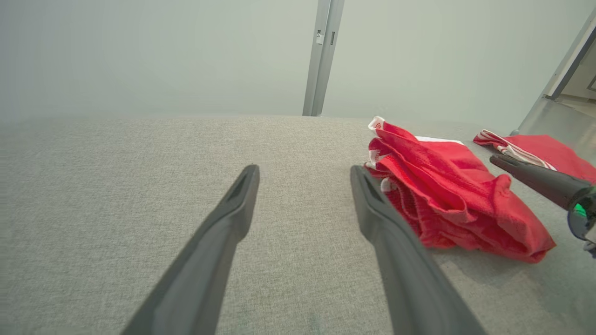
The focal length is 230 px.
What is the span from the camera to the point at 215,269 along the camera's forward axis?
6.6 cm

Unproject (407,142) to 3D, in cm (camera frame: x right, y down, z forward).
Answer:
(9.9, -1.7, 20.4)

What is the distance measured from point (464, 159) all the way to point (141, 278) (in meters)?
0.29

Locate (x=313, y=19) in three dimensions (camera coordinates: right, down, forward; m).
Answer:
(0.040, -0.361, 0.574)

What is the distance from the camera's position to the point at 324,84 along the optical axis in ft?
2.23

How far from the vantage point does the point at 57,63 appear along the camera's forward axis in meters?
0.48

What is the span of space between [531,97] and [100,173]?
4.544ft

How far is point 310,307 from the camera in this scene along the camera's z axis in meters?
0.15

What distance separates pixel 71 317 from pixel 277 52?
61.4 centimetres

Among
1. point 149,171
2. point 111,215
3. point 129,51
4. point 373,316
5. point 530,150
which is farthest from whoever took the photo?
point 129,51

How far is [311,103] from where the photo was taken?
0.71m

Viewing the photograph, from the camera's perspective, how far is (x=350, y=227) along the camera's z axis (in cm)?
21.2

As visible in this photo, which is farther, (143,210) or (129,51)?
(129,51)

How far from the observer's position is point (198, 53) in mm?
554

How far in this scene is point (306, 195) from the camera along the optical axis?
0.779ft

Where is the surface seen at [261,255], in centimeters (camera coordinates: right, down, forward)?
(-2.8, 7.5, 17.9)

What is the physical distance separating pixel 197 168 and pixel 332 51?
0.54 metres

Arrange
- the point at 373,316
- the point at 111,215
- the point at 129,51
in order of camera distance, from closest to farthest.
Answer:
the point at 373,316
the point at 111,215
the point at 129,51

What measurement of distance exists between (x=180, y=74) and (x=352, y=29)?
0.47 m

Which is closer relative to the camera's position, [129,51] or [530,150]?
[530,150]

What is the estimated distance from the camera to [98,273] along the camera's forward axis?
14.9cm

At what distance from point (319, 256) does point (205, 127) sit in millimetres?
239

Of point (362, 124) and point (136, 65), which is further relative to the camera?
point (136, 65)
